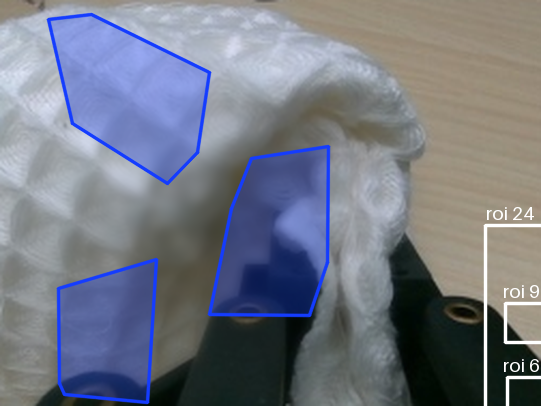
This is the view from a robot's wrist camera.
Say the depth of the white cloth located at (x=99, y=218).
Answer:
8.3 centimeters
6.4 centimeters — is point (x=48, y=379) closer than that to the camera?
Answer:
no
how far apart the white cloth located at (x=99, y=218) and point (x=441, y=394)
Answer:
6.2 centimeters
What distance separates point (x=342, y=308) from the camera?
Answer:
8.0 centimeters
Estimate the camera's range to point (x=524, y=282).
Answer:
20.1 centimeters
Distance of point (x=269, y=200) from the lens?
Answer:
9.7 centimeters
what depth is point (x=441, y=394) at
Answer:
6.6 centimeters
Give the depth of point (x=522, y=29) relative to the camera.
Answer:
34.0 centimeters
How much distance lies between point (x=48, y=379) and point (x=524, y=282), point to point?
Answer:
18.8 centimeters
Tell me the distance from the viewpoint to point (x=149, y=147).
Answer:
7.9 centimeters
